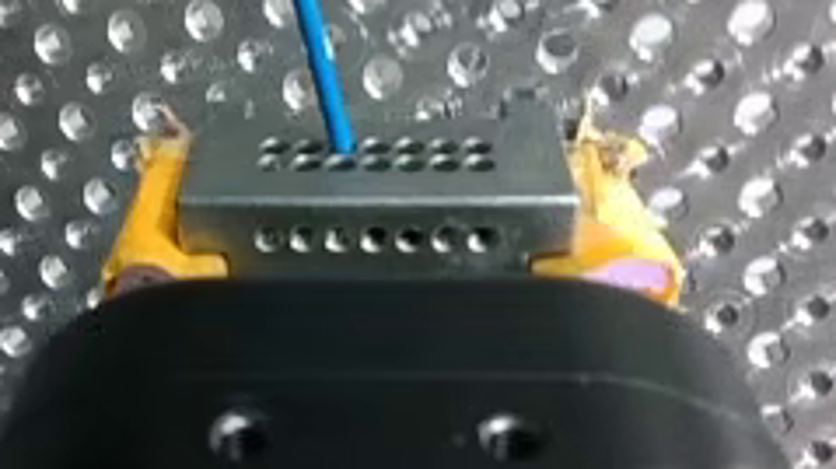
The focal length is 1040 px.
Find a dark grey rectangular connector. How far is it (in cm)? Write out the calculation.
Position in the image: (449, 201)
Opposite edges: (179, 200), (570, 187)
Span in the image = √((570 - 179)² + (200 - 187)²) = 391 px
True span ≈ 4.7 cm
Depth = focal length × true span / span in the image = 1040 × 4.7 / 391 = 12.5 cm
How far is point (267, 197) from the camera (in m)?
0.125
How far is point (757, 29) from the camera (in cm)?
22.4
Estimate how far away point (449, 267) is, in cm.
12.8
